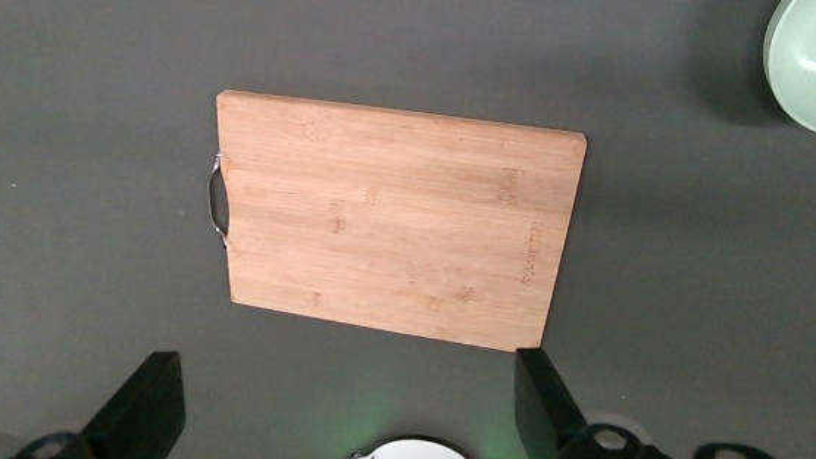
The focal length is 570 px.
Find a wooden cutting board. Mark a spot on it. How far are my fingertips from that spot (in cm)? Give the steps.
Where the fingertips would meet: at (350, 386), depth ≈ 16.4 cm
Wooden cutting board: at (403, 222), depth ≈ 54.0 cm
Forward = object depth - fingertip depth = 54.0 - 16.4 = 37.6 cm
Right of the fingertips ≈ 2.6 cm
Down from the fingertips ≈ -1.3 cm
Total distance = √(forward² + right² + down²) = √(37.6² + 2.6² + (-1.3)²) = 37.7 cm
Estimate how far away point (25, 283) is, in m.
0.685
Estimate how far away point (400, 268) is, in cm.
56.2
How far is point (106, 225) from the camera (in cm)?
62.5
